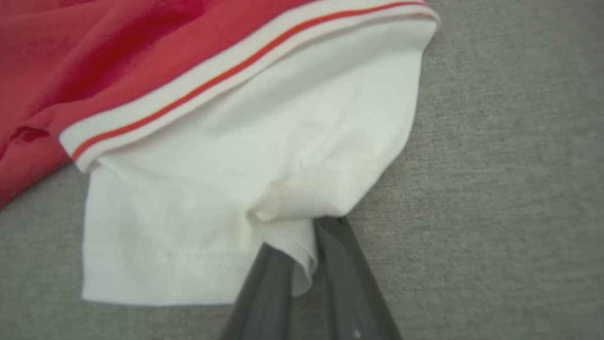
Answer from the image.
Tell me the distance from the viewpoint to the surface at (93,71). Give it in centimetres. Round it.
11
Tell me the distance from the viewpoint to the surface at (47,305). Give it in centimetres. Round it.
9
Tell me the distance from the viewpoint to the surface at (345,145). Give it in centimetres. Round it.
9
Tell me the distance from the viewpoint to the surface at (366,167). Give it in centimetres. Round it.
9
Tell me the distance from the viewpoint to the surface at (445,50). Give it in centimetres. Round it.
10
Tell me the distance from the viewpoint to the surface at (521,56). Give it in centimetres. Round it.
10
